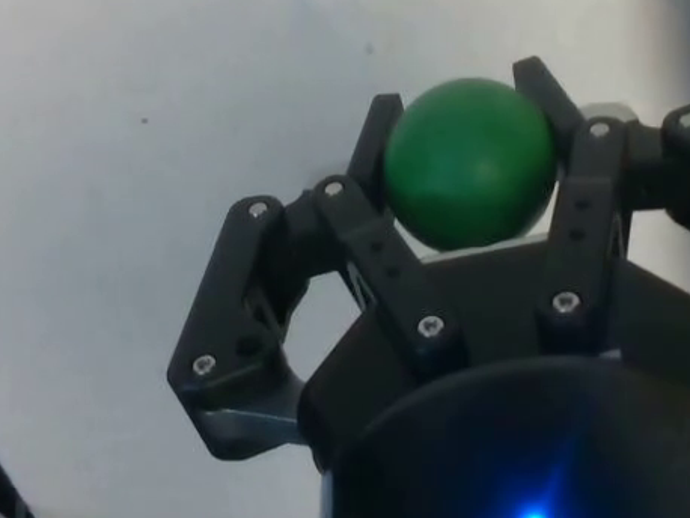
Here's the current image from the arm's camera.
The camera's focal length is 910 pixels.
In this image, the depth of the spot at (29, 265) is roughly 50.3 cm.
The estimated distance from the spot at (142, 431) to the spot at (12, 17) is 28.2 cm.
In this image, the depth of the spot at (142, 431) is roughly 58.6 cm.
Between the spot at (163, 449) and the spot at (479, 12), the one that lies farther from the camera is the spot at (163, 449).
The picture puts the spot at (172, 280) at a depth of 50.1 cm.
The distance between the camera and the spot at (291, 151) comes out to 43.9 cm.
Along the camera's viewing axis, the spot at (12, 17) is 40.7 cm out.
